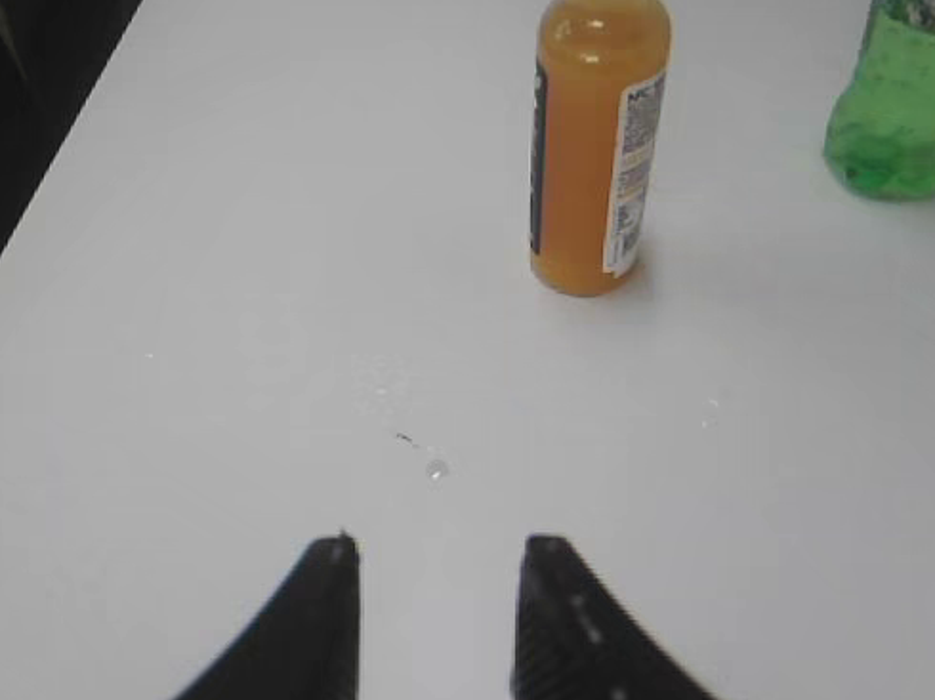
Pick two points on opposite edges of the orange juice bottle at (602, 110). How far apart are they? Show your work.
Actual span ≈ 4.8 cm
Opposite edges: (534, 104), (658, 116)
Span in the image = √((658 − 534)² + (116 − 104)²) = 125 px
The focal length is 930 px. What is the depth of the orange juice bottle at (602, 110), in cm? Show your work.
Distance from the camera = focal length × actual span / span in the image = 930 × 4.8 / 125 = 35.7 cm
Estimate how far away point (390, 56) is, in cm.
58.7
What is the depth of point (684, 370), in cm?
42.0
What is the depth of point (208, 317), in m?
0.462
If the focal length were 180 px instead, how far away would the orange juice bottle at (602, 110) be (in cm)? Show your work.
Distance from the camera = focal length × actual span / span in the image = 180 × 4.8 / 125 = 6.9 cm
